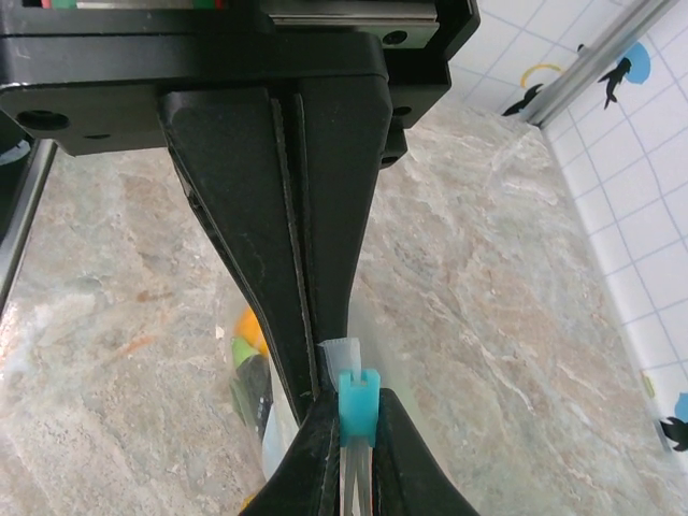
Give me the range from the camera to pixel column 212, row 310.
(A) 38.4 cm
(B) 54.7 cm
(A) 38.4 cm
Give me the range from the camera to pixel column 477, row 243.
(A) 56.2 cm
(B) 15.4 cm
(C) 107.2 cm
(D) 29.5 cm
(A) 56.2 cm
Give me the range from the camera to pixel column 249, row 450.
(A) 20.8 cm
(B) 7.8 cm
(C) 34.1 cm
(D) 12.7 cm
(C) 34.1 cm
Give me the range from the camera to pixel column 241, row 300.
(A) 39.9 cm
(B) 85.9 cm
(A) 39.9 cm
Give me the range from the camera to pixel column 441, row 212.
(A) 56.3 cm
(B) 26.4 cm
(A) 56.3 cm
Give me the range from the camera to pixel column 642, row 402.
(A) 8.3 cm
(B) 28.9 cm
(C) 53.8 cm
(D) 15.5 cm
(C) 53.8 cm
